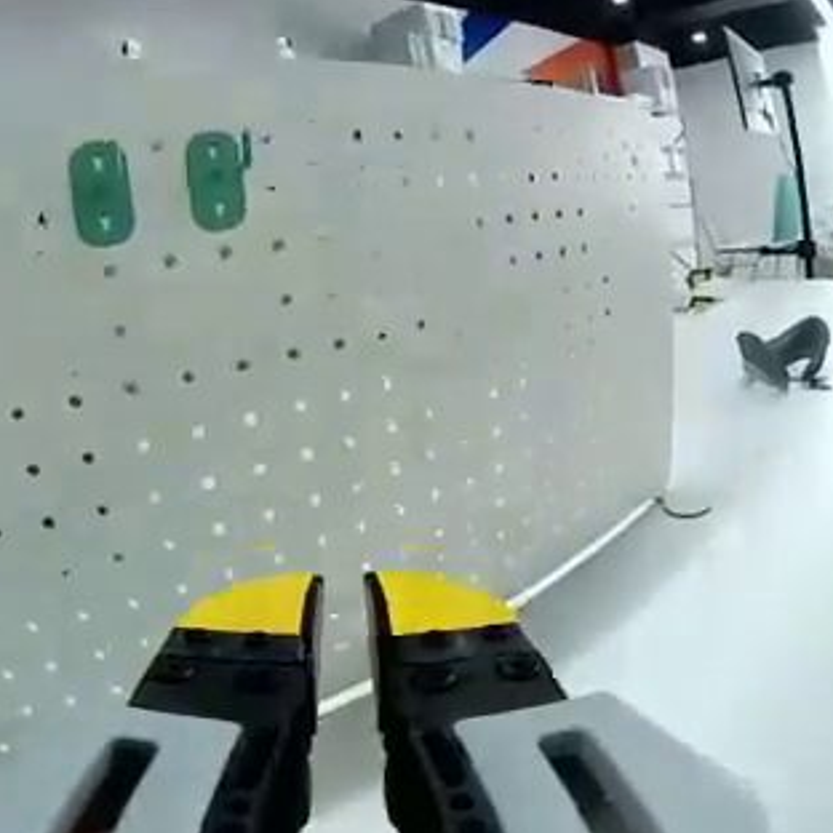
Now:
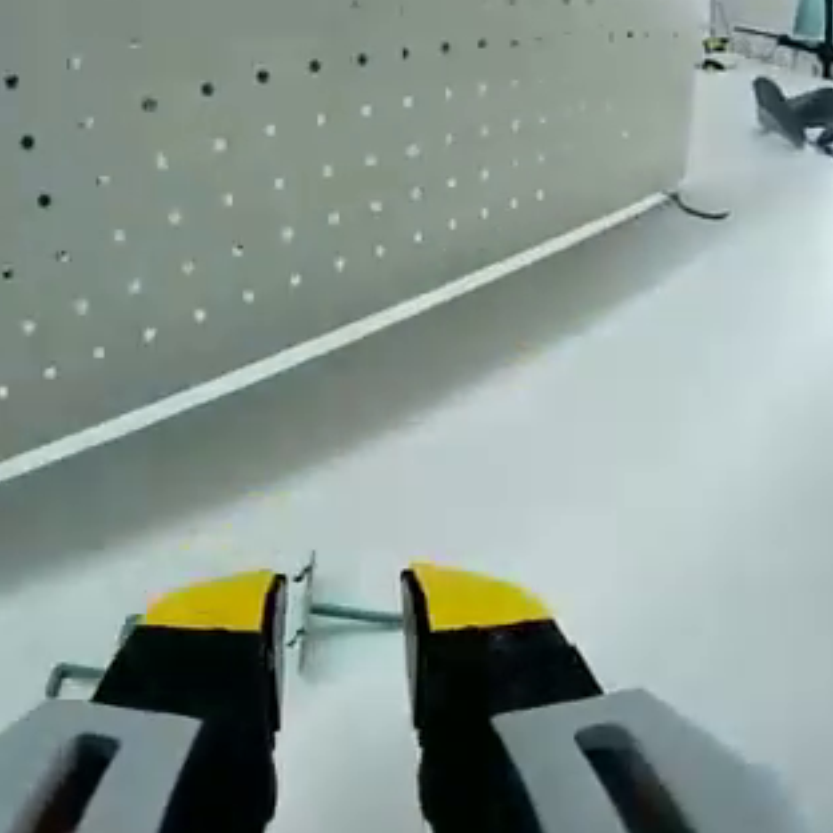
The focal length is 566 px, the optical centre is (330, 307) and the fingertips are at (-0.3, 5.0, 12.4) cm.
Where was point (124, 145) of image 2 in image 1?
[137, 529]
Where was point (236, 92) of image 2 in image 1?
[237, 482]
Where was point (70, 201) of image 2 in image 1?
[89, 575]
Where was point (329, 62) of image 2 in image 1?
[323, 449]
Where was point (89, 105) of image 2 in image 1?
[106, 494]
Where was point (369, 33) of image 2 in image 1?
[360, 418]
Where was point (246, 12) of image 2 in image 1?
[247, 406]
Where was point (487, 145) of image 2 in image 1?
[475, 492]
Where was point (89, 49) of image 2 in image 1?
[103, 450]
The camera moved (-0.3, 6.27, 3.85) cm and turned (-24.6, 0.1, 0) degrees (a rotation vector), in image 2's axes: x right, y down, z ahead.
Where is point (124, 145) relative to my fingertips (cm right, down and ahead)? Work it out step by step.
Same point in image 1: (137, 529)
Lens distortion: too large to triangulate
Depth ≈ 21.5 cm
Right of the camera ≈ -8.5 cm
Down from the camera ≈ -6.7 cm
Offset = (right, down, depth) - fingertips = (-8.5, -6.7, 21.5) - (-0.3, 5.0, 12.4) = (-8.2, -11.7, 9.1) cm
Is that point where the fingertips would close? no
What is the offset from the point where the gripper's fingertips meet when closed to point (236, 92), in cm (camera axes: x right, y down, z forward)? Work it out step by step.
Same point in image 1: (237, 482)
Lens distortion: too large to triangulate
Depth ≈ 22.8 cm
Right of the camera ≈ -4.0 cm
Down from the camera ≈ -9.2 cm
Offset = (right, down, depth) - fingertips = (-4.0, -9.2, 22.8) - (-0.3, 5.0, 12.4) = (-3.7, -14.2, 10.4) cm
Is that point where the fingertips would close? no
